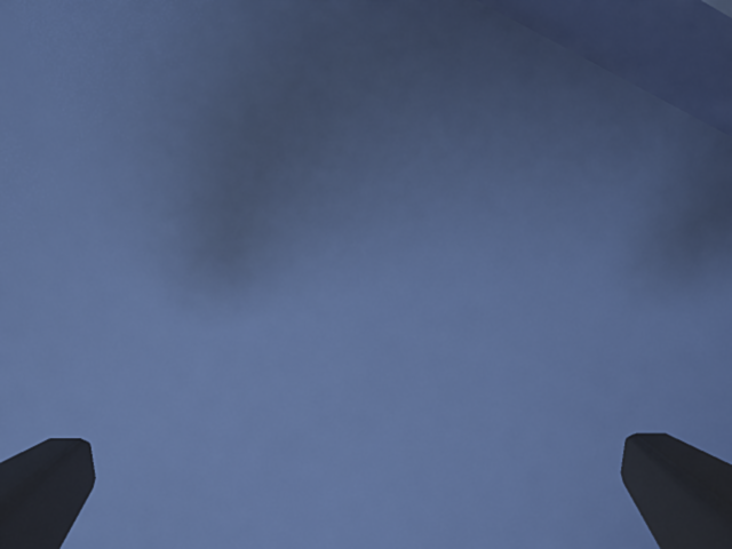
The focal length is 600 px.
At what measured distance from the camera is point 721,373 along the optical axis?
145mm

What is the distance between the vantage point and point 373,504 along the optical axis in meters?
0.15

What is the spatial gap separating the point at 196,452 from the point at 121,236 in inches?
2.15

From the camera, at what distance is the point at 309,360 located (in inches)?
5.41

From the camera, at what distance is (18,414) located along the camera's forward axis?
13.7cm

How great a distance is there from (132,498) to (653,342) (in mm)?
131

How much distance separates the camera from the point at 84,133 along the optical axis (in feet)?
0.39

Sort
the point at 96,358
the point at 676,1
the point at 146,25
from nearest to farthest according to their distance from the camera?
1. the point at 676,1
2. the point at 146,25
3. the point at 96,358

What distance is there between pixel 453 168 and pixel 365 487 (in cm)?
8.1

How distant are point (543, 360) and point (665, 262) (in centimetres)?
3.5

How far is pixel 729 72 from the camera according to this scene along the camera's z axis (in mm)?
87

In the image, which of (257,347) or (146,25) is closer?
(146,25)

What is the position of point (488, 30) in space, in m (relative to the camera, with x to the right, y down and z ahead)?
(0.024, -0.048, 0.118)

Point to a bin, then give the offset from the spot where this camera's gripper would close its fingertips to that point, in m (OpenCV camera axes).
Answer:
(364, 263), offset (0.001, -0.032, 0.035)

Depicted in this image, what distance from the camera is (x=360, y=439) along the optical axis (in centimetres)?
14.5

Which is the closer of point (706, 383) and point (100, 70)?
point (100, 70)

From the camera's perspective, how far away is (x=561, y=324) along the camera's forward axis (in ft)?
0.45

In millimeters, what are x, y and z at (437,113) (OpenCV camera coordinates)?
(15, -33, 122)
